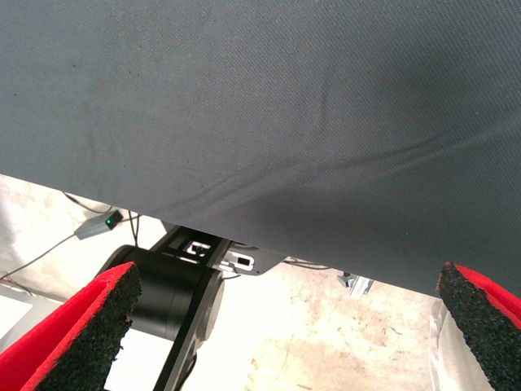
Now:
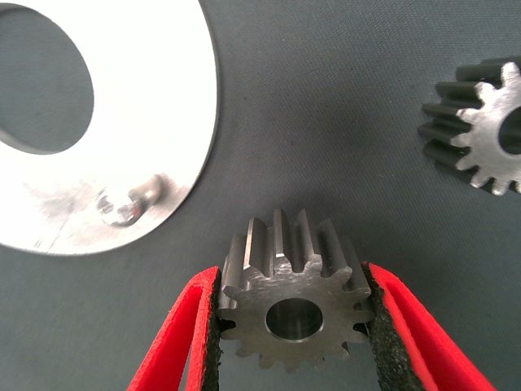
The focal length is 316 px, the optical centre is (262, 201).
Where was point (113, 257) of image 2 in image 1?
out of view
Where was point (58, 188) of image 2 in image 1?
out of view
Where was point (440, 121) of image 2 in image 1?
out of view
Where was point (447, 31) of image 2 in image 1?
out of view
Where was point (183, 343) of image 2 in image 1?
on the gripper
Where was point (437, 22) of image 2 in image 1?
out of view
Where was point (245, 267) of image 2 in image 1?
moved
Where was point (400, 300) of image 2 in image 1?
on the gripper
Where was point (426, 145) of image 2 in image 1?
out of view
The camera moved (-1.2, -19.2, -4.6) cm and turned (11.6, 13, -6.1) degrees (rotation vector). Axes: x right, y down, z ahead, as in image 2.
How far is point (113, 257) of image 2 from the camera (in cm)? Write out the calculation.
Same point in image 1: out of view, so can't triangulate
Estimated depth ≈ 13.4 cm
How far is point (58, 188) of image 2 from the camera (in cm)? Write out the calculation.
Same point in image 1: out of view, so can't triangulate
Estimated depth ≈ 11.6 cm
